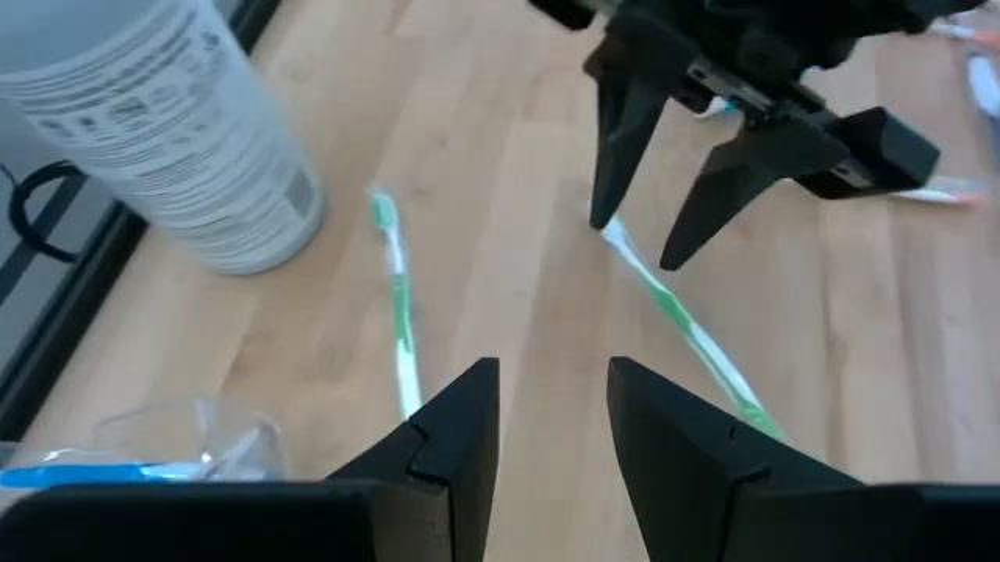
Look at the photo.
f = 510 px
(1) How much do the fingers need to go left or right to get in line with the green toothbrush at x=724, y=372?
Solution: Right by 122 mm.
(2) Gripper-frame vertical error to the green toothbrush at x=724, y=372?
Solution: Down by 97 mm.
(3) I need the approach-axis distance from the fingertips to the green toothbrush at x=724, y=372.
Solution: 172 mm.
